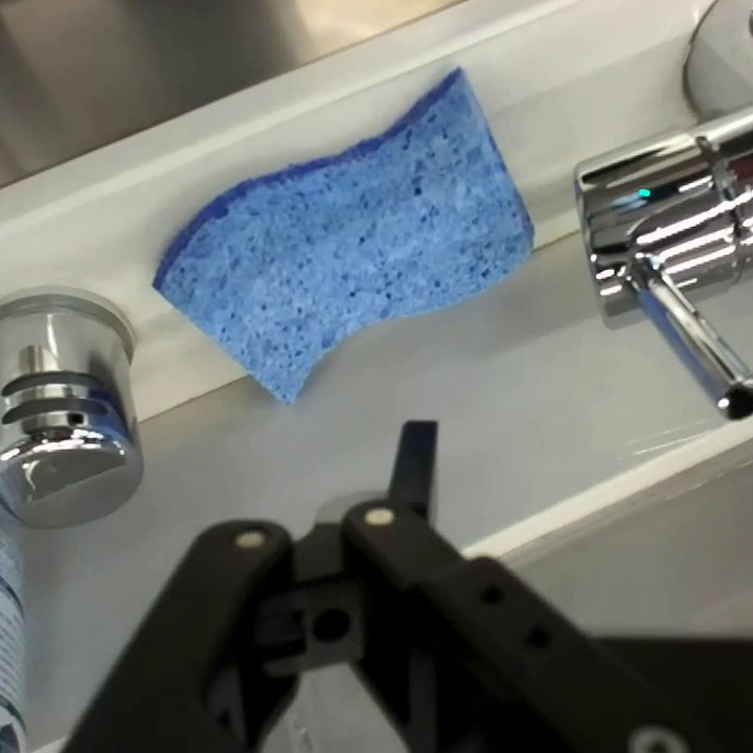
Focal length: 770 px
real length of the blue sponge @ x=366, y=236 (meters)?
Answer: I'd say 0.10 m.
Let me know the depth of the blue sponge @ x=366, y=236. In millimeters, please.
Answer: The camera is 239 mm from the blue sponge @ x=366, y=236.
